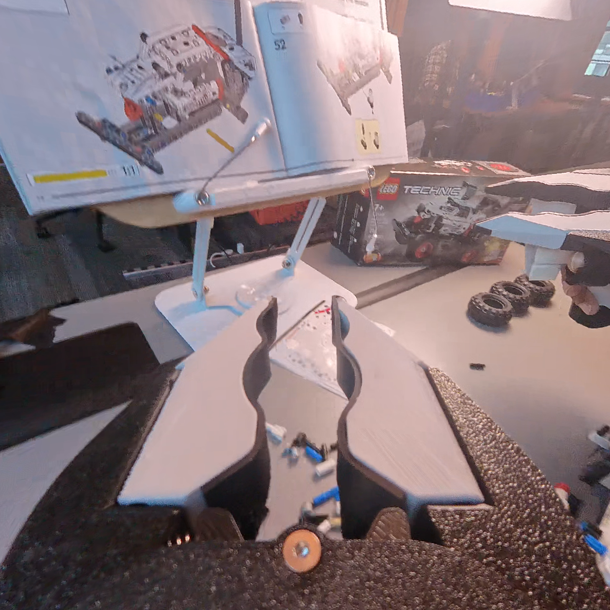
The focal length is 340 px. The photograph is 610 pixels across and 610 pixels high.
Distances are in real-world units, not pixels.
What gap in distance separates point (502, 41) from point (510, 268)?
1.128 feet

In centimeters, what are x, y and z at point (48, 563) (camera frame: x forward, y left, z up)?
(5.1, 4.1, -4.2)

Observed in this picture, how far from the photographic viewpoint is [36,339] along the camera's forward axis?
0.354 meters

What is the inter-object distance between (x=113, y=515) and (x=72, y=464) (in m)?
0.018

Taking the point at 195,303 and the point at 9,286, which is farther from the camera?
the point at 9,286

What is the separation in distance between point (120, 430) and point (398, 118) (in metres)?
0.437

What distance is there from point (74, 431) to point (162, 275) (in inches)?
63.31

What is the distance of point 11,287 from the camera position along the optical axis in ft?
5.128

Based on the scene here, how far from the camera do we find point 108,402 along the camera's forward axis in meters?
0.296

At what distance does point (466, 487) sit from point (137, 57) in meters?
0.302

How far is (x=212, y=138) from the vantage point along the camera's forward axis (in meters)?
0.276

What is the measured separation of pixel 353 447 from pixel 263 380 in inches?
1.67

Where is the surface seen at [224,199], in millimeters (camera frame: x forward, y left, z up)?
(271, 62, 79)

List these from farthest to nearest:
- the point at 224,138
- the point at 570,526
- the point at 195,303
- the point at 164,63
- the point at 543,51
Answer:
the point at 543,51 → the point at 195,303 → the point at 224,138 → the point at 164,63 → the point at 570,526

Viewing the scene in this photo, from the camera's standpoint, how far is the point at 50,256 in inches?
71.21

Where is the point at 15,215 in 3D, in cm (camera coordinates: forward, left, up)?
(216.7, 176.7, 52.7)

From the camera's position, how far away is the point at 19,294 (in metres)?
1.524

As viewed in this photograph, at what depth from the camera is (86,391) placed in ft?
1.000

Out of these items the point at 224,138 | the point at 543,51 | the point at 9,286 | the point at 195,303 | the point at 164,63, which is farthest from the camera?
the point at 9,286

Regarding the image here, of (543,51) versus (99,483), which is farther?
(543,51)

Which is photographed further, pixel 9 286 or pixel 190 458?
pixel 9 286

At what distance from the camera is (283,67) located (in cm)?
30.0

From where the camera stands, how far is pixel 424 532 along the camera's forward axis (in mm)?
59
